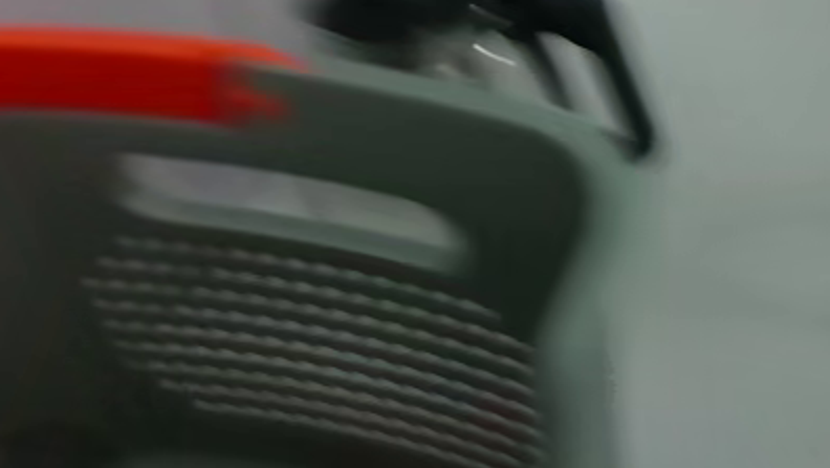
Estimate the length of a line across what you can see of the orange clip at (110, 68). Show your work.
Physical size ≈ 2.4 cm
Edges: (110, 112), (111, 30)
Size in the image = √((111 − 110)² + (112 − 30)²) = 82 px
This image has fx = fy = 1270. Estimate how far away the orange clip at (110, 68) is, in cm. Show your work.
Depth = focal length × physical size / size in the image = 1270 × 2.4 / 82 = 37.2 cm
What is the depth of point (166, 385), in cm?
45.0
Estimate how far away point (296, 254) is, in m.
0.39
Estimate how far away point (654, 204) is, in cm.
56.4
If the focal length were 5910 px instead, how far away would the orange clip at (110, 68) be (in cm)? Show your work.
Depth = focal length × physical size / size in the image = 5910 × 2.4 / 82 = 173.0 cm
